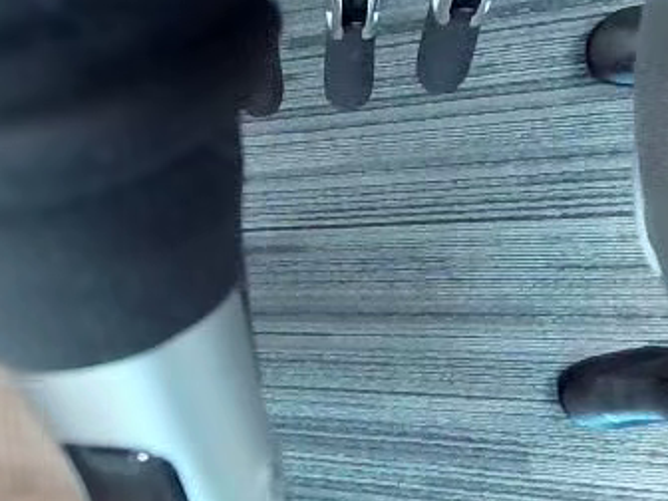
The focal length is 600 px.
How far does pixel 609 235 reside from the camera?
0.58 meters

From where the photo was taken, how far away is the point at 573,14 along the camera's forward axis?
546 mm

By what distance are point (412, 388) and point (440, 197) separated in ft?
0.66

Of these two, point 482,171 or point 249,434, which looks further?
point 482,171

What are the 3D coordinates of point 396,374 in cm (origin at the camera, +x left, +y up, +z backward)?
(-6.4, -13.1, -64.6)

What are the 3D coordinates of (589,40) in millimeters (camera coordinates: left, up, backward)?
(-218, 181, -539)

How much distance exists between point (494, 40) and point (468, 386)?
1.107ft

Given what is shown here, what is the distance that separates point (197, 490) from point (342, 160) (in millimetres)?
581

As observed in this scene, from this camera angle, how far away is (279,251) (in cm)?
65.8

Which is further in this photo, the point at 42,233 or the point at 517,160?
the point at 517,160

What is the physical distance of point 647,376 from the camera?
484 mm

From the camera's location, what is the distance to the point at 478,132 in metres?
0.59

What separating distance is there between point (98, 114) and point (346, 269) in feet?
1.98

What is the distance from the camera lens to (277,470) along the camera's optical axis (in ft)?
0.24

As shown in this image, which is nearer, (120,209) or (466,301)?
(120,209)

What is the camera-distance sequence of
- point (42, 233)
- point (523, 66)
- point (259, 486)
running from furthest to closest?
point (523, 66) → point (259, 486) → point (42, 233)

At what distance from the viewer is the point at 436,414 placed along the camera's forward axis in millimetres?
642

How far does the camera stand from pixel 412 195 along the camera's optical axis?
61.5 centimetres

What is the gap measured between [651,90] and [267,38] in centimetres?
8.9

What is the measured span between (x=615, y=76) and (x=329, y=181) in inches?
10.78

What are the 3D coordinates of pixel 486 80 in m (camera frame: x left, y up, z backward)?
(-0.139, 0.159, -0.573)

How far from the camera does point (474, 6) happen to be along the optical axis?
0.15 meters

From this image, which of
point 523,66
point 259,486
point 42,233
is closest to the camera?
point 42,233
